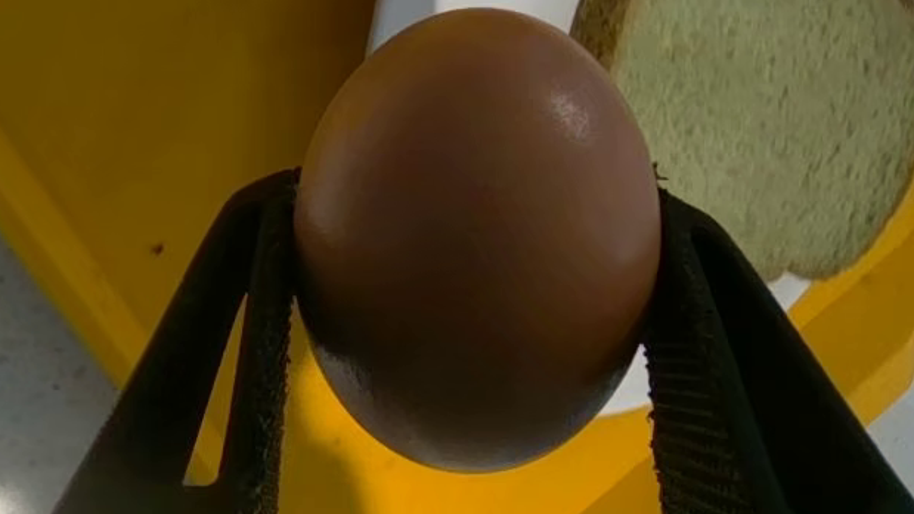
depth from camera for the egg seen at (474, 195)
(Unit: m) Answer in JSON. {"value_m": 0.10}
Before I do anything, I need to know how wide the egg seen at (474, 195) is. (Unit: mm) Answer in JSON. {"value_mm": 41}
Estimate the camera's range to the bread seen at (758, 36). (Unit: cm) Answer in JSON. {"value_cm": 26}
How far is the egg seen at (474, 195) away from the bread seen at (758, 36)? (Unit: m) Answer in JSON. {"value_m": 0.19}
